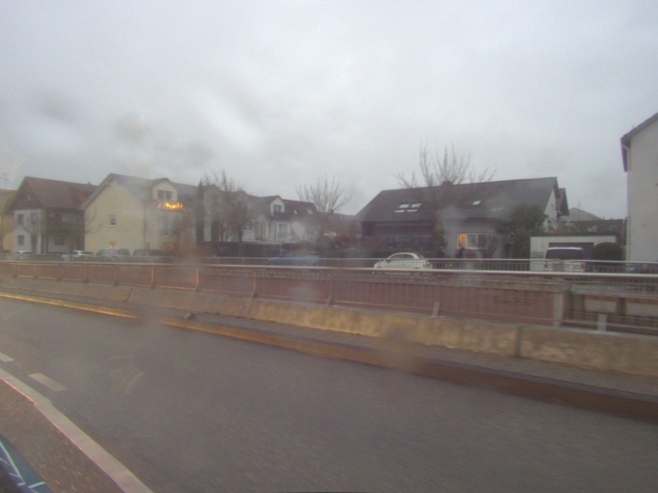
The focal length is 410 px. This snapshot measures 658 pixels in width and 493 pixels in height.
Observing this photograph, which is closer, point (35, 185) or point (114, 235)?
point (114, 235)

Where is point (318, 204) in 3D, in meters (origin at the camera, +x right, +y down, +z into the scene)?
(-0.53, -1.98, 19.98)

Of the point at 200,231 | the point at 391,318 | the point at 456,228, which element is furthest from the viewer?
the point at 200,231

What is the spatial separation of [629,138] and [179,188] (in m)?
45.0

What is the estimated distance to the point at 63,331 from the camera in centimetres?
770

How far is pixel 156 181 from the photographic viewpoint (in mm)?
44832

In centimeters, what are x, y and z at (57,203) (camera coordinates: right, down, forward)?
(-3429, -526, 5181)

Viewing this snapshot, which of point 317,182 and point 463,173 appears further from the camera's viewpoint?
point 317,182

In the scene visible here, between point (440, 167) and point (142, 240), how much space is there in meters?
34.0

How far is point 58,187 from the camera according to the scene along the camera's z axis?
55187 millimetres

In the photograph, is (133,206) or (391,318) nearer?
(391,318)

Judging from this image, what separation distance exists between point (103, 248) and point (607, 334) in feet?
154

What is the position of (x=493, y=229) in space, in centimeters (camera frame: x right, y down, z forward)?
(1353, -137, 3372)

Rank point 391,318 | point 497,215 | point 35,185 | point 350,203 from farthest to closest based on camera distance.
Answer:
point 35,185
point 497,215
point 350,203
point 391,318

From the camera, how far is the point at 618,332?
11311mm

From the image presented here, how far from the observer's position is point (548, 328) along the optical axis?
40.5 ft

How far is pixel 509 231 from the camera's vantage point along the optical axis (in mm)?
29416

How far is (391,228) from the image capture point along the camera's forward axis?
134 ft

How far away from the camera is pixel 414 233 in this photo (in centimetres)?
3945

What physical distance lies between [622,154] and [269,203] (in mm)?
43226

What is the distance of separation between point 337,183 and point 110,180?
34.2 metres

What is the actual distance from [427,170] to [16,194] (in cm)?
5891

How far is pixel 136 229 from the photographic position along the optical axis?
1667 inches
